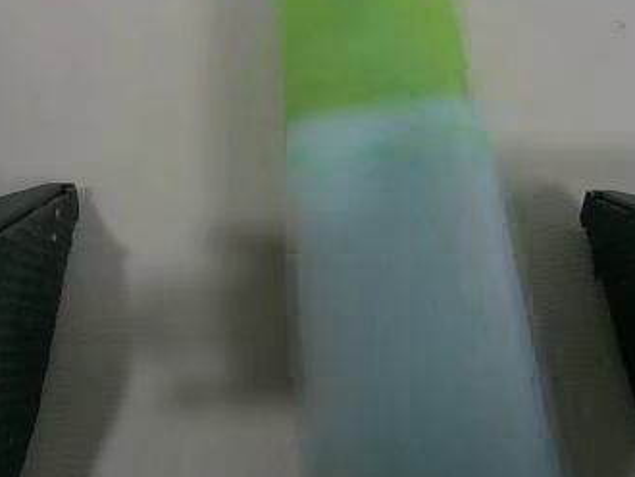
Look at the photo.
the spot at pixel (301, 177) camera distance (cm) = 9.0
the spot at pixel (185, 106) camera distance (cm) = 11.1
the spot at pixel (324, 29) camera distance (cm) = 9.6
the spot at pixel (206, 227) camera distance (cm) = 10.4
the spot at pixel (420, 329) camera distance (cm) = 8.0
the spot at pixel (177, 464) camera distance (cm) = 9.2
